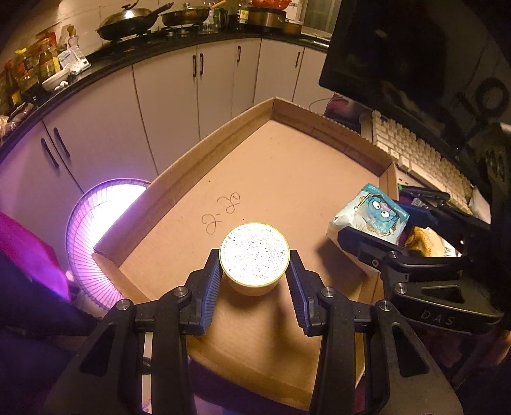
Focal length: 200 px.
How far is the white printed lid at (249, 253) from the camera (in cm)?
11.4
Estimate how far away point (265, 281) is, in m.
0.098
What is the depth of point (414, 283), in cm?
6.9
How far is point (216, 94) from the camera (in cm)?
106.5
